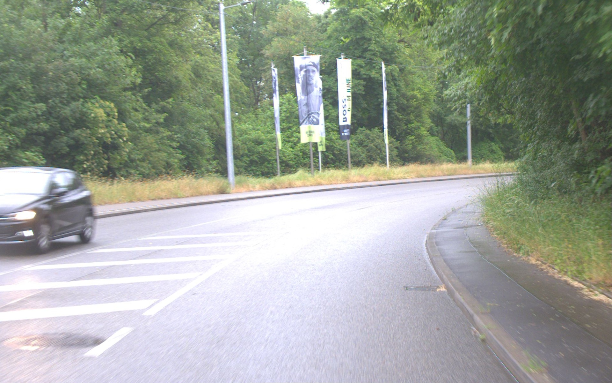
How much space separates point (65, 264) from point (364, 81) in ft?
203

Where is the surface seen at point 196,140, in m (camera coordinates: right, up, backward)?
(-5.63, 2.46, -57.34)

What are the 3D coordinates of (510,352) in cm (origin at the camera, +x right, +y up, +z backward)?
(163, -129, -860)

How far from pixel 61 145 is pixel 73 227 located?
78.4ft

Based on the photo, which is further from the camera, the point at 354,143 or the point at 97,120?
the point at 354,143

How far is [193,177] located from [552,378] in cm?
4038

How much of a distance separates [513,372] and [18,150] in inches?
1318

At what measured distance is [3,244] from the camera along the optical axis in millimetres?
18446

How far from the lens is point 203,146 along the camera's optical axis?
5753cm

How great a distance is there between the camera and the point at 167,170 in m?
49.9

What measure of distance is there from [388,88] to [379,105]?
1469 mm

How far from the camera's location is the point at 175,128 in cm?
5144

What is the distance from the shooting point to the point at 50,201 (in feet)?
61.8

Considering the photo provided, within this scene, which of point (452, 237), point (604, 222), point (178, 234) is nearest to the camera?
point (604, 222)

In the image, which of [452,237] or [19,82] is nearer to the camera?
[452,237]

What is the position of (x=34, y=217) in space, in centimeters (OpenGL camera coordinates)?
(-452, -49, -1832)

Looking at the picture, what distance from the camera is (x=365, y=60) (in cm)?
7721

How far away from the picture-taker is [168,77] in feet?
188

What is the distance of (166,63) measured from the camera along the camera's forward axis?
171ft

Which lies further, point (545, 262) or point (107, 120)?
point (107, 120)

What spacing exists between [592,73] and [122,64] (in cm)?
3203

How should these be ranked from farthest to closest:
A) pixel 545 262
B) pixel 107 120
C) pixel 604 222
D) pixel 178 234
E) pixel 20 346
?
pixel 107 120 > pixel 178 234 > pixel 604 222 > pixel 545 262 > pixel 20 346

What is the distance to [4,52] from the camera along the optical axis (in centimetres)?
3939
